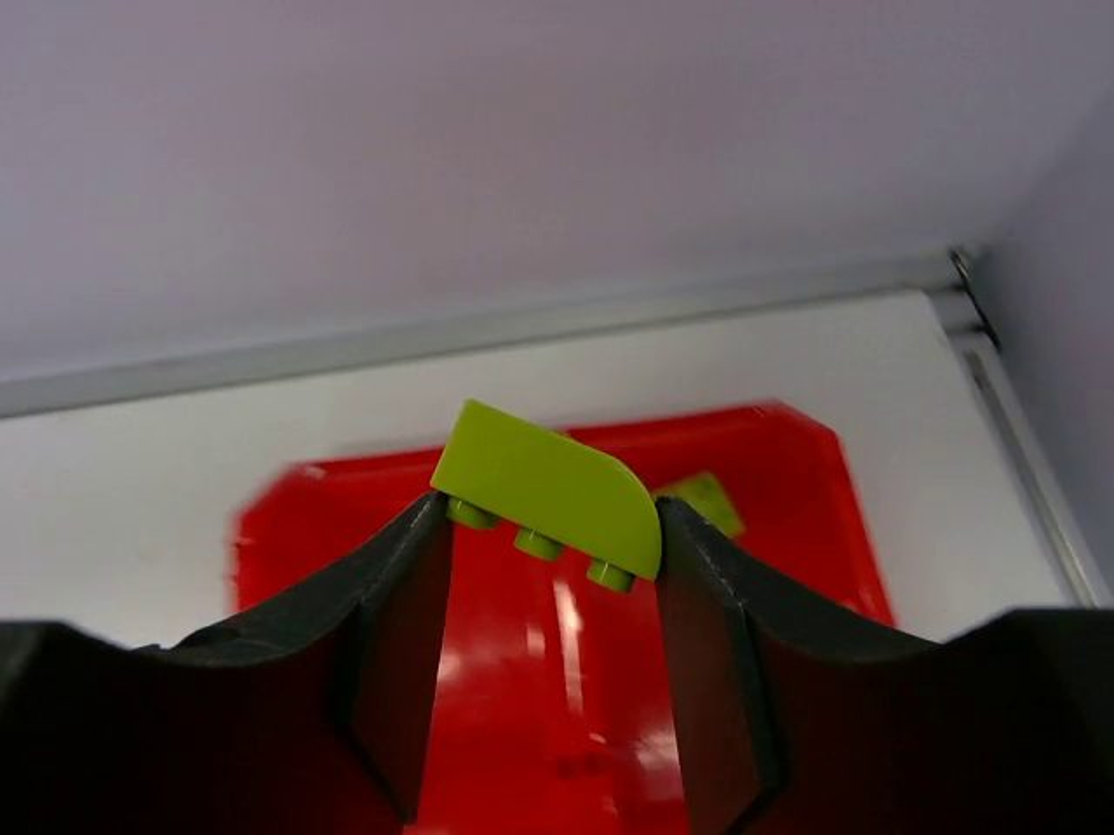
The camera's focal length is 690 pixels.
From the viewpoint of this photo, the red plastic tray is 23.2 centimeters away.
